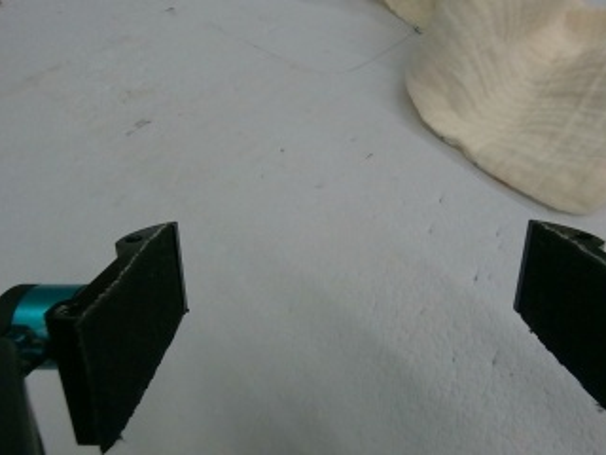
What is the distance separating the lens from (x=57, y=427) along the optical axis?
0.129 meters

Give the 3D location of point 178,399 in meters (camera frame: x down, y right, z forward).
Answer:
(0.056, -0.040, 0.134)

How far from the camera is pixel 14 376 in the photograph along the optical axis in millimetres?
54

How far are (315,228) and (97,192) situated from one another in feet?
0.346

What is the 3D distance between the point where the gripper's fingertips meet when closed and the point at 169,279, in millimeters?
44

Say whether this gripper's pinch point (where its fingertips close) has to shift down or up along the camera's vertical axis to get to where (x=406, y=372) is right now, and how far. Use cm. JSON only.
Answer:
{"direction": "down", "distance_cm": 4.2}

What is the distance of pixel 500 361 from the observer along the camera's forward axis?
0.138m

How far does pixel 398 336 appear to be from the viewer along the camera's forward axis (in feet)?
0.475

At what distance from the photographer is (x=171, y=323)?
94 millimetres

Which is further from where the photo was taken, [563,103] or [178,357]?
[563,103]

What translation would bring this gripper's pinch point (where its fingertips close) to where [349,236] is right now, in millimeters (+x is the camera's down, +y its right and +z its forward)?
(-3, 10, 62)

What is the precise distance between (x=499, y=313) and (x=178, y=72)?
22.8 cm

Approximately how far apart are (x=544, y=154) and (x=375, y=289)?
10.6 cm

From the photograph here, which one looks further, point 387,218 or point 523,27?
point 523,27

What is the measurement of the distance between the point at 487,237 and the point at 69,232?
180 mm

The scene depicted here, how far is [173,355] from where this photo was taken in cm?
14.3

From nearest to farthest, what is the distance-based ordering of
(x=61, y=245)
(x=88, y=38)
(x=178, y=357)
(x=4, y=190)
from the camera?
(x=178, y=357) < (x=61, y=245) < (x=4, y=190) < (x=88, y=38)

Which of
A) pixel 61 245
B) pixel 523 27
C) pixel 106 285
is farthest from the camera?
pixel 523 27

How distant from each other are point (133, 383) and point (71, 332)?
0.064 ft

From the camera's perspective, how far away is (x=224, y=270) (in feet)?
0.541

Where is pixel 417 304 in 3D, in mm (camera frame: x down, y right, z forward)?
(28, 43, 153)

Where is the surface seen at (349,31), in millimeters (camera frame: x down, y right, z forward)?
(-139, 33, 291)

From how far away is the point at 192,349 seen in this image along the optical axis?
14.4 centimetres

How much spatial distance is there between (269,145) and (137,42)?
0.152 meters

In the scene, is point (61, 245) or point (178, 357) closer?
point (178, 357)

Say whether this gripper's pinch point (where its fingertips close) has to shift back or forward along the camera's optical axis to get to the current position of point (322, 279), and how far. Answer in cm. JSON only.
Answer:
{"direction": "forward", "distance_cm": 4.8}

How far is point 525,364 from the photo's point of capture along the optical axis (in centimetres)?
13.7
